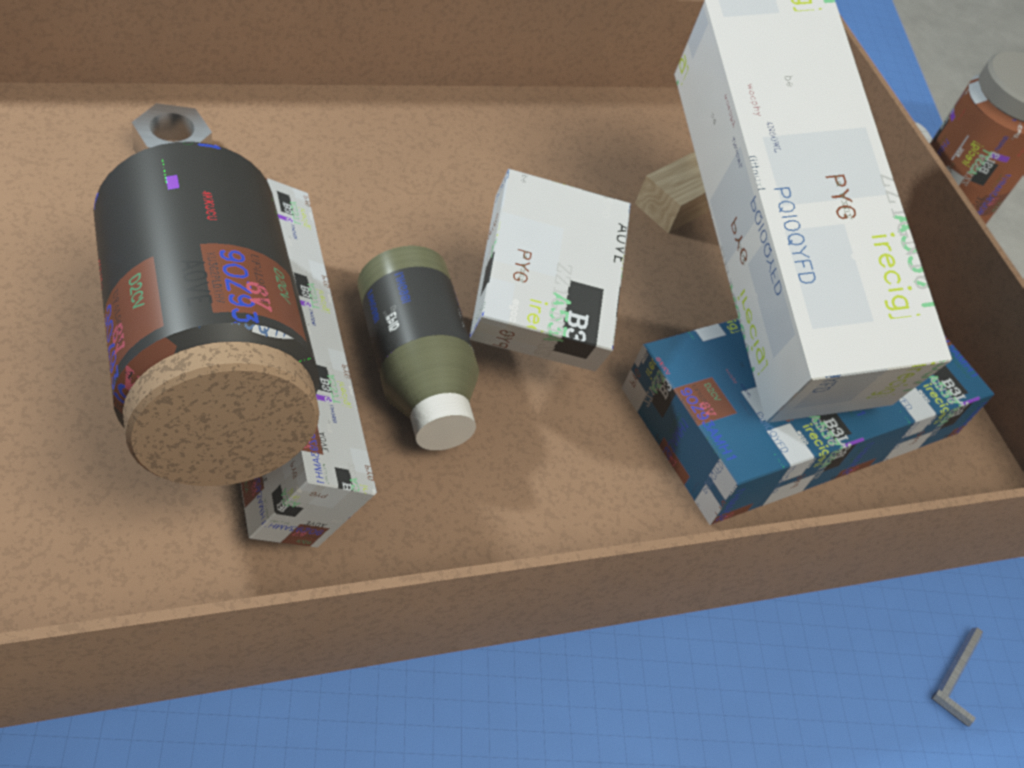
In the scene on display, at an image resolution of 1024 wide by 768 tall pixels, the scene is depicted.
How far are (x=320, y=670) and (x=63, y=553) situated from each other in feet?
0.411

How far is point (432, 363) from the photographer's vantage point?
54.4 cm

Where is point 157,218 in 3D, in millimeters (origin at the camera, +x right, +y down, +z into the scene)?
(-147, -68, 462)

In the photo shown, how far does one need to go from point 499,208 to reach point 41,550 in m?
0.274

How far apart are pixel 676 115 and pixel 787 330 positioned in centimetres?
30.3

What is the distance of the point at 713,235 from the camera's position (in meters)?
0.719

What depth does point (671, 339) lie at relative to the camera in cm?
59.8

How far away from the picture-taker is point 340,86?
72.8cm

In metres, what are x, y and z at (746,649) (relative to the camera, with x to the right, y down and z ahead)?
(0.114, 0.129, 0.543)

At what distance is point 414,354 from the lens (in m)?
0.545

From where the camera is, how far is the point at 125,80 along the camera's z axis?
0.684m

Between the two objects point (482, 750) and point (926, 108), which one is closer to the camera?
point (482, 750)

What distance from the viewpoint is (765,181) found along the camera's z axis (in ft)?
1.805

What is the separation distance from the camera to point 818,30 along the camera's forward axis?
58.6 cm

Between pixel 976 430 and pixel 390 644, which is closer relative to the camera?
pixel 390 644

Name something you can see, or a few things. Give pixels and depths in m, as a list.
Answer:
- bottle (420, 343): 0.548 m

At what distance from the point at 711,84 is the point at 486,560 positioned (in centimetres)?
27.6

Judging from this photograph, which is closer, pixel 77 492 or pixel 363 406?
pixel 77 492
